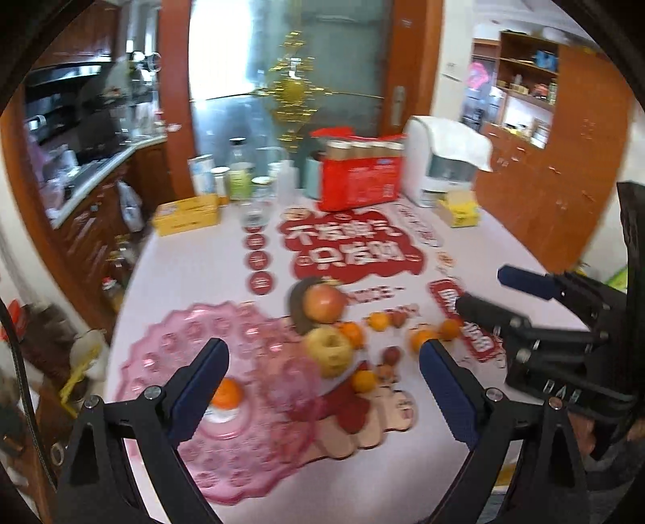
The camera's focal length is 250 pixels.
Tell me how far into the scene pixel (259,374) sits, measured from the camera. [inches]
13.0
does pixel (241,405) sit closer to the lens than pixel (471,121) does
yep
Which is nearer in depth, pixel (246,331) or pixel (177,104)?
pixel (246,331)
